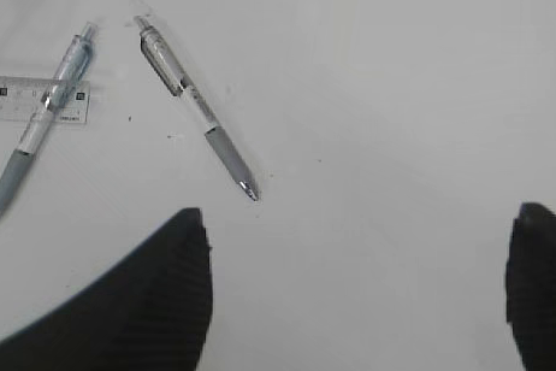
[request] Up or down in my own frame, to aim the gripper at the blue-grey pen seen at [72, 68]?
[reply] Down.
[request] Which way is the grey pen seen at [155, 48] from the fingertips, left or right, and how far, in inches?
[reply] 5.1 in to the left.
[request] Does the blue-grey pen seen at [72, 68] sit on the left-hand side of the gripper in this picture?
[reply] Yes.
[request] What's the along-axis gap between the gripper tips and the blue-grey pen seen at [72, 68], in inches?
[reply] 11.2 in.
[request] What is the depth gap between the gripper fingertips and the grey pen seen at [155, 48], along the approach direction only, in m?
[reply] 0.284 m.
